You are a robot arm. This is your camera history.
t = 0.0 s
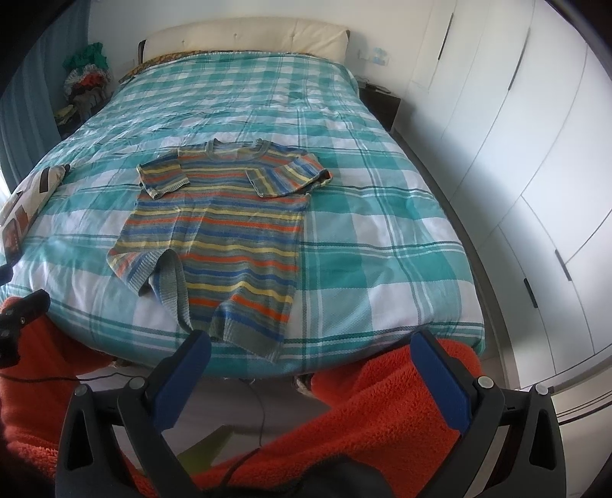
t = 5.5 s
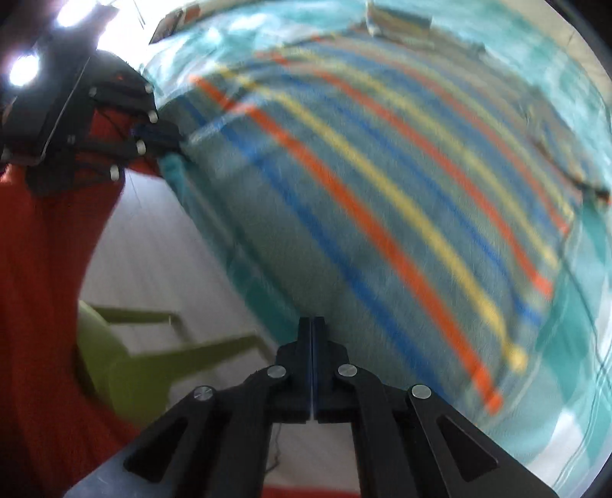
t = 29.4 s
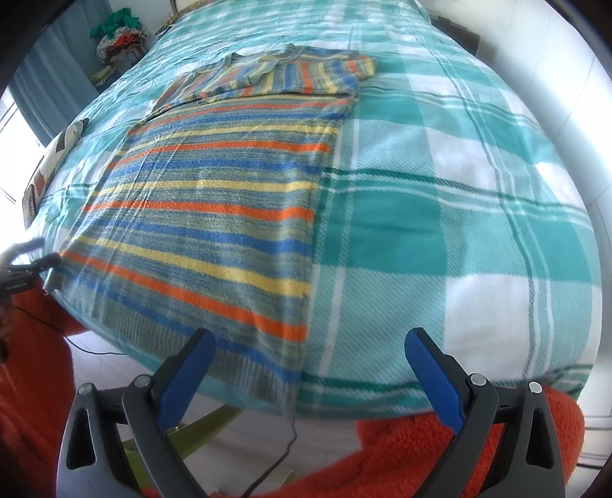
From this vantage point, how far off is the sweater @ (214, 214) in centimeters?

Estimated at 17.6cm.

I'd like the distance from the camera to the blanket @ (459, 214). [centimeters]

It's roughly 16.0cm from the lens.

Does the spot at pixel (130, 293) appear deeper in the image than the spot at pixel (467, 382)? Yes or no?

Yes

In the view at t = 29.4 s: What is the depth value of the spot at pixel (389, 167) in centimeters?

18.4cm, roughly.

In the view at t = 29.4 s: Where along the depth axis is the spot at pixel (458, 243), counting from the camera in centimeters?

Maybe 14.8cm.

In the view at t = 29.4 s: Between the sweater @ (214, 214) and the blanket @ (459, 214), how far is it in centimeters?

Approximately 19.8cm.

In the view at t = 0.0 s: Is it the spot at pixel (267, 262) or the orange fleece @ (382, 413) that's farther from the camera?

the spot at pixel (267, 262)

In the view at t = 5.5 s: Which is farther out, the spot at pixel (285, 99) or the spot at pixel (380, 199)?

The spot at pixel (285, 99) is further away.

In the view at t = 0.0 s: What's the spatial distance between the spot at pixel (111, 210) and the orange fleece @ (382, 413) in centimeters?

Straight line: 61.2cm.

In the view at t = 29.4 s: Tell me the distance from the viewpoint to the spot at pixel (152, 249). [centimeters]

The depth is 17.4cm.

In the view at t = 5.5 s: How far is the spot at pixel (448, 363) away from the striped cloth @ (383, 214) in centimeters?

It's about 8.5cm.

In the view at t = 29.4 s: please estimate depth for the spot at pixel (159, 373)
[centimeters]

6.7cm, roughly.

